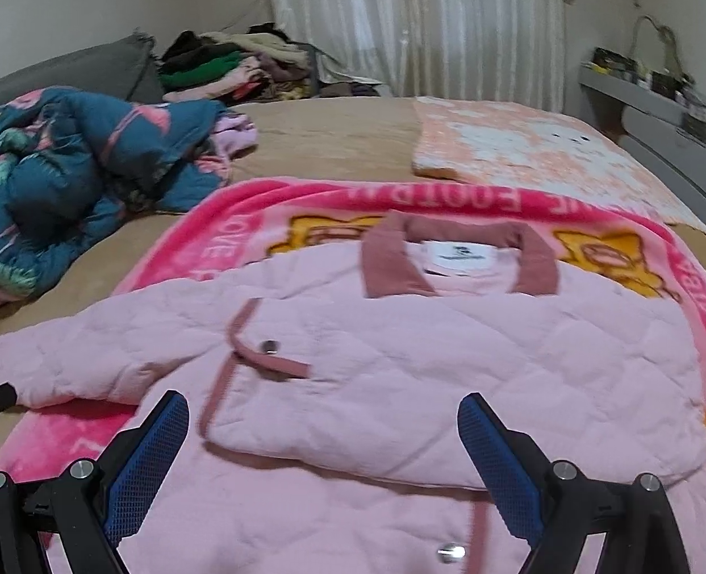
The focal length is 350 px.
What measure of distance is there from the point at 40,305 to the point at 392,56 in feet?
8.09

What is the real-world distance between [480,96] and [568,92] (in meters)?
0.75

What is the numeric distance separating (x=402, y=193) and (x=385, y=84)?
2161mm

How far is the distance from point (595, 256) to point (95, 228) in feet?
3.00

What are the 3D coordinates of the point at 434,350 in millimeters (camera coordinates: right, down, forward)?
(61, 46, 251)

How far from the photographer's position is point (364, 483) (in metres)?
0.21

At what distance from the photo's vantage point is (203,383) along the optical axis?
0.888 feet

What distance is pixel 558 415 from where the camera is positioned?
0.20 metres

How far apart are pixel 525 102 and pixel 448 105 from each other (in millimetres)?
1455

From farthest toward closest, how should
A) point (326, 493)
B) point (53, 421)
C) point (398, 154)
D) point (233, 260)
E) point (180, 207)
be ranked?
1. point (398, 154)
2. point (180, 207)
3. point (233, 260)
4. point (53, 421)
5. point (326, 493)

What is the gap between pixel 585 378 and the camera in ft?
0.71

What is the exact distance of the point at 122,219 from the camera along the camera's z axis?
2.076 feet

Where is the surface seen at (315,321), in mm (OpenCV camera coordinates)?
(-32, 30, 298)

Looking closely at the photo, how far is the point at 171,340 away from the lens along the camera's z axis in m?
0.30

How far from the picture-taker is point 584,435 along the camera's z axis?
7.13 inches

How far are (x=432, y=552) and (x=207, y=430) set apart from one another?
0.575 ft

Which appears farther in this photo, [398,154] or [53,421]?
[398,154]

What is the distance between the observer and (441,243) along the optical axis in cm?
42.6

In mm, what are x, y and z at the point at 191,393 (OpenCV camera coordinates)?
(-136, 90, 263)

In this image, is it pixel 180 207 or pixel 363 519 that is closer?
pixel 363 519

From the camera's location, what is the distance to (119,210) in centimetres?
61.6

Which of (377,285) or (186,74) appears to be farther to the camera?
(186,74)

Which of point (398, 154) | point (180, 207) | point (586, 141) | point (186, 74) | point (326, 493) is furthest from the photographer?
point (186, 74)
